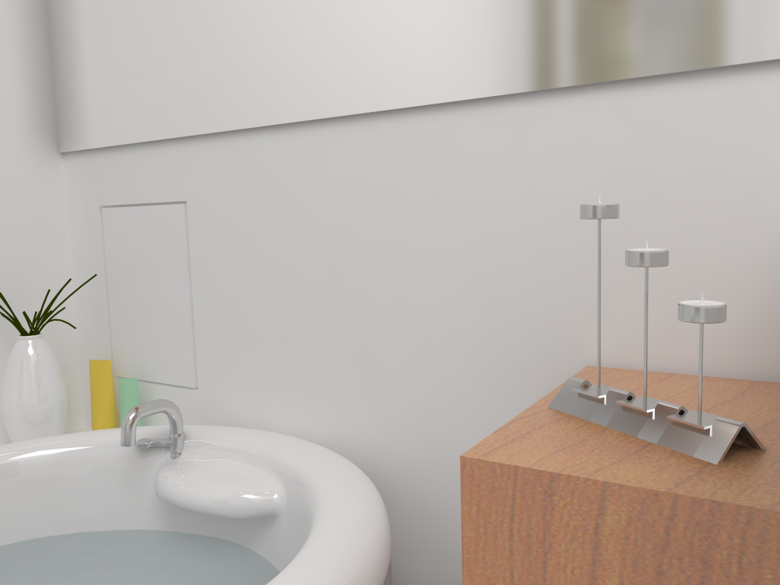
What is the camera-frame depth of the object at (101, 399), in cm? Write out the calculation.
Opposite edges: (102, 360), (104, 428)
Physical span across the line of sight: about 13.2 cm
Span in the image = sqrt((104 - 102)^2 + (428 - 360)^2) = 68 px
Focal length: about 680 px
Distance from the camera = focal length * physical span / span in the image = 680 * 13.2 / 68 = 132.0 cm
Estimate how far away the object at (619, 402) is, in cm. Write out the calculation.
Opposite edges: (616, 203), (616, 430)
Physical span across the line of sight: about 19.3 cm
Span in the image = 430 - 203 = 227 px
Distance from the camera = focal length * physical span / span in the image = 680 * 19.3 / 227 = 57.8 cm
